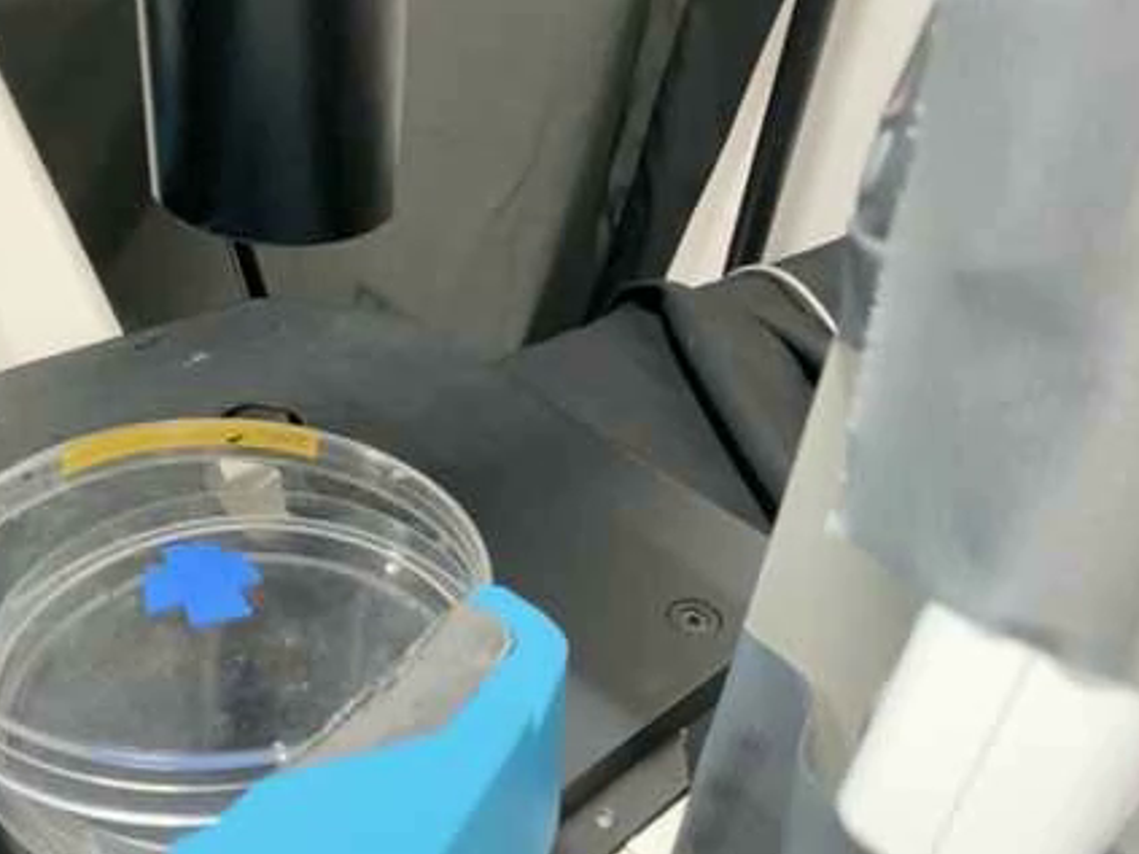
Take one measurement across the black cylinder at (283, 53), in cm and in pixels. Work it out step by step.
True span ~ 4.4 cm
Edge pixels: (144, 53), (402, 53)
Apparent span = 402 - 144 = 258 px
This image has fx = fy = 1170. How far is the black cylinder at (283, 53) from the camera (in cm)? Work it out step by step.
Distance = focal length * true span / apparent span = 1170 * 4.4 / 258 = 20.0 cm
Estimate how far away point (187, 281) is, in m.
1.034
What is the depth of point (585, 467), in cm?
31.4
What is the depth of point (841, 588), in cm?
14.3
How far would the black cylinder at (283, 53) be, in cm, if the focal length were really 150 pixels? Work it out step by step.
Distance = focal length * true span / apparent span = 150 * 4.4 / 258 = 2.6 cm
